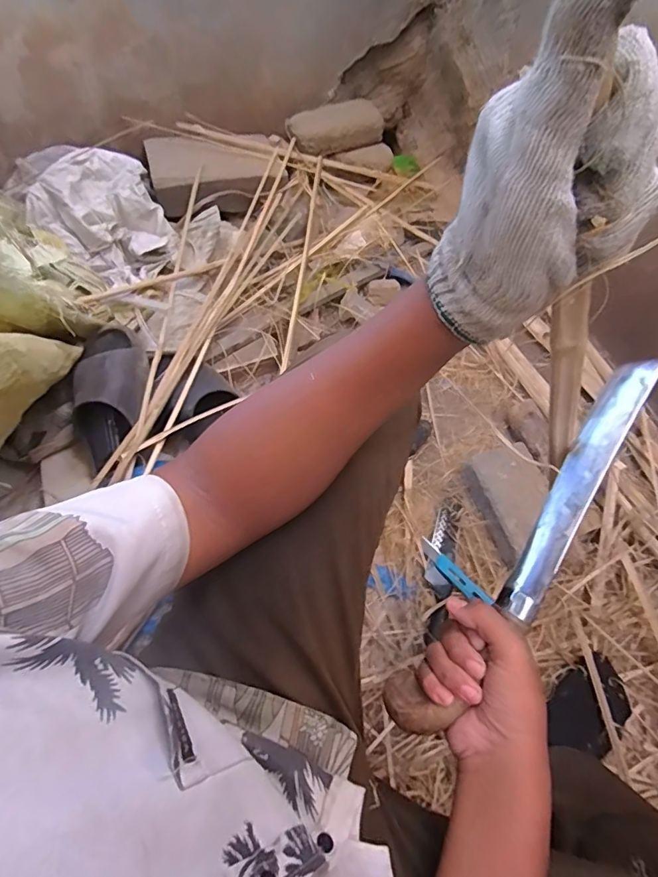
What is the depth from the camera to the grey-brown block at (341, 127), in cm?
108.9
